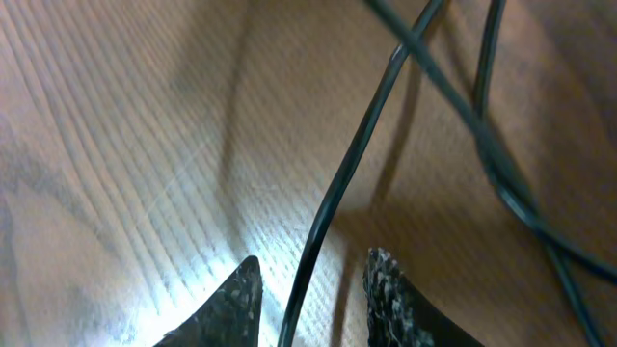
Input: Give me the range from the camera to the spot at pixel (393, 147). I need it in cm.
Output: 12.4 centimeters, roughly.
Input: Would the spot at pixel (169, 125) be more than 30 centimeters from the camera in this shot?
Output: no
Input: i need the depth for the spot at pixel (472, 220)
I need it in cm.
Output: About 11.6 centimeters.
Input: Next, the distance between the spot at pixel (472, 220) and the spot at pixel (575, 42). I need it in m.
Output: Best guess: 0.073 meters.
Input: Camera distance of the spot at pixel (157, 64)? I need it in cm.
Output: Estimated at 14.9 centimeters.
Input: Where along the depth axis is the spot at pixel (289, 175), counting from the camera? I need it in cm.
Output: It's 13.2 centimeters away.
